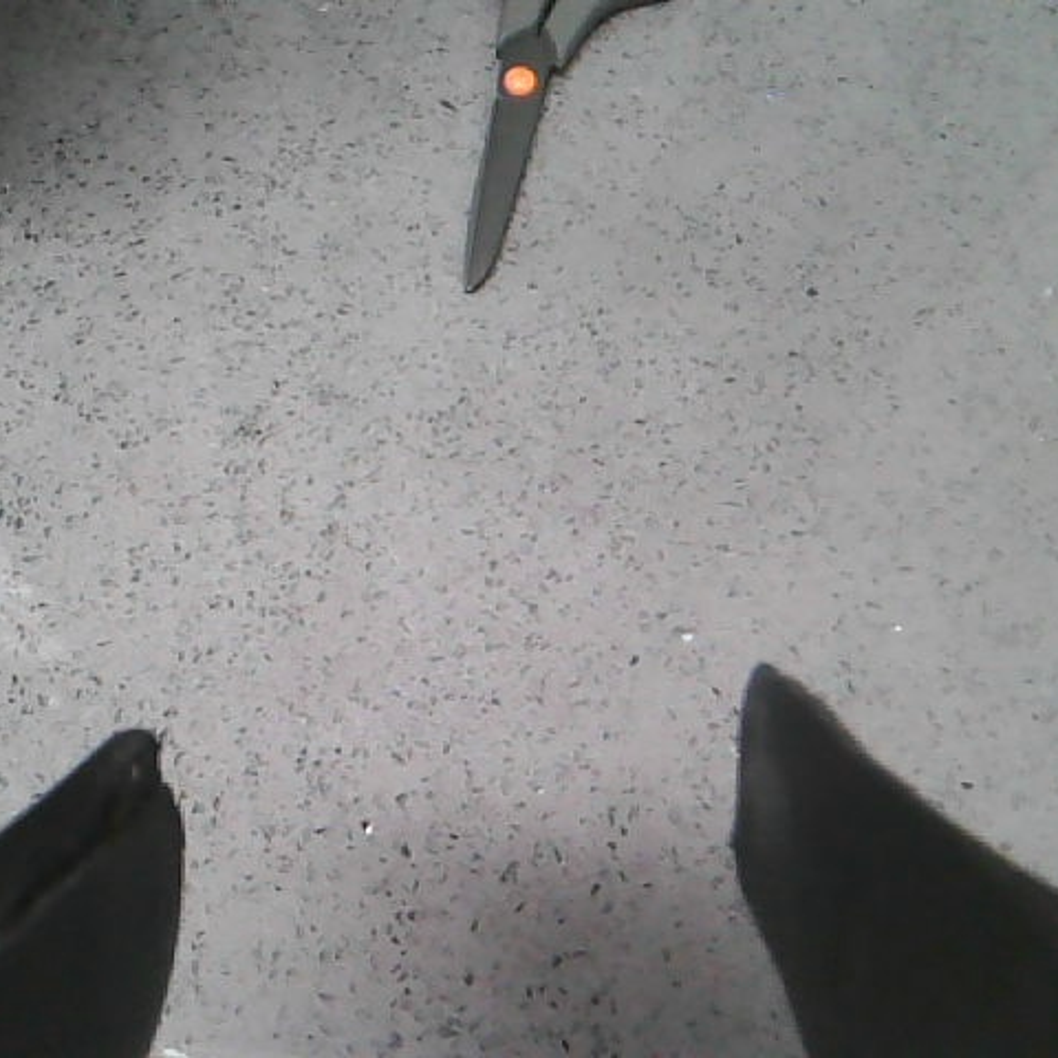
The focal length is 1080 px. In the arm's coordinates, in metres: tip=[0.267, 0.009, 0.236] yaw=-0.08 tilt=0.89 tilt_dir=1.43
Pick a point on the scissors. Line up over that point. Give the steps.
Scissors: at (545, 45)
Spot straight below the gripper: (427, 969)
Error right in the image ≈ 0.038 m
Error up in the image ≈ 0.271 m
Image right, in the arm's axes = (cos(yaw), sin(yaw)) = (cos(-0.08), sin(-0.08)) = (0.997, -0.080)
Image up, in the arm's axes = (-sin(yaw), cos(yaw)) = (0.080, 0.997)
Move = error right × image right + error up × image up = 0.038 × (0.997, -0.080) + 0.271 × (0.080, 0.997) = (0.060, 0.267) m
New position = tip + move = (0.267, 0.009) + (0.060, 0.267) = (0.327, 0.276) m
Distance to move = √(0.060² + 0.267²) = 0.274 m
Lined up before moving (within 0.02 m)? 0.274 ≥ 0.02, so no
